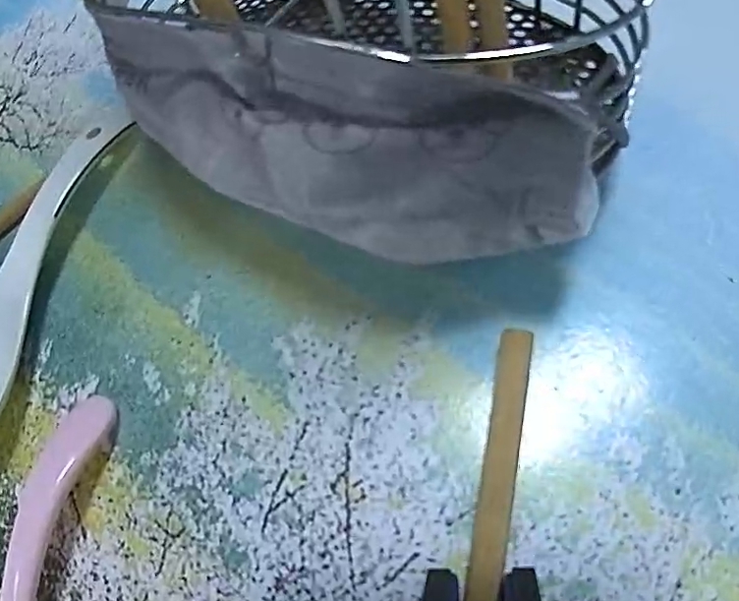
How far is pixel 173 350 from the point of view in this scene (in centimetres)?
16.8

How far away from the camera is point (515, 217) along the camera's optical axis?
12.2 centimetres

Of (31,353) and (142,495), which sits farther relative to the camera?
(31,353)

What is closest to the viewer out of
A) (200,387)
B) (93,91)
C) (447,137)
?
(447,137)

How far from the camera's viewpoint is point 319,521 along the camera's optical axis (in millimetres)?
141

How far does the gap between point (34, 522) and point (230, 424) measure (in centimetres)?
6.6

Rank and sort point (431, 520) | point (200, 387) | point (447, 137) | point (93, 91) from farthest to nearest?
point (93, 91)
point (200, 387)
point (431, 520)
point (447, 137)

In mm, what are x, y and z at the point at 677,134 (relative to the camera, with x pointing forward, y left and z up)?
(162, -90, 55)

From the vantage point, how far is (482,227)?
0.125m

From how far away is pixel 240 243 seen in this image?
176mm

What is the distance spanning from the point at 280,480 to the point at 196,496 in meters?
0.025

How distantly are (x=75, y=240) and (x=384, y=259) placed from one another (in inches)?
4.44

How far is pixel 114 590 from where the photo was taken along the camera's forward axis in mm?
146

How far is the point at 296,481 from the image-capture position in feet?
0.480

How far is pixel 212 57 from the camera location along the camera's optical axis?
0.417ft

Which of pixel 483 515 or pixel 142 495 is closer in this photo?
pixel 483 515

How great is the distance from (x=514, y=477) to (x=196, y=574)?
87 millimetres

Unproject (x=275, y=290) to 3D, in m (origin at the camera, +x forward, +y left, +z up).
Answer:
(0.167, 0.026, 0.003)

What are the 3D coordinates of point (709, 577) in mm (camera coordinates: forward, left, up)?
(115, -80, -64)

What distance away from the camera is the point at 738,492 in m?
0.121

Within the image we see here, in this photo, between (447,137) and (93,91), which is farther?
(93,91)

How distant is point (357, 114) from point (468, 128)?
0.022 meters

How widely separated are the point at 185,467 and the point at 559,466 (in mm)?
98
